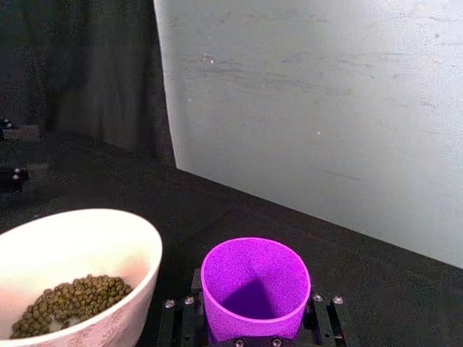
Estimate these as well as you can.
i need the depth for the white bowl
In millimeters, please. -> about 239 millimeters
